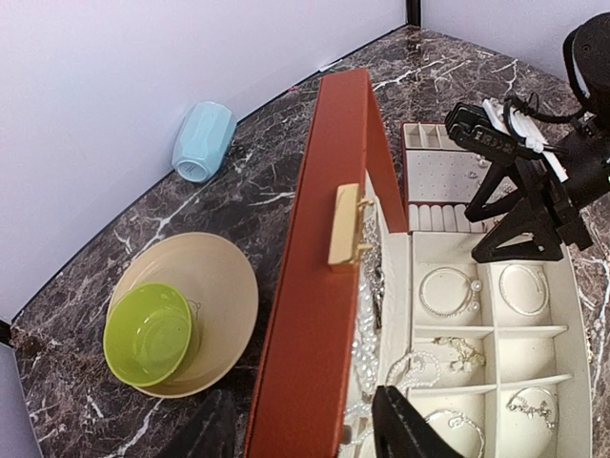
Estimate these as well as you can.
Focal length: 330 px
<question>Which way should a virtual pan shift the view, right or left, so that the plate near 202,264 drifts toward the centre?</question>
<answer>left</answer>
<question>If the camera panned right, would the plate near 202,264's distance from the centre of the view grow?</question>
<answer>yes</answer>
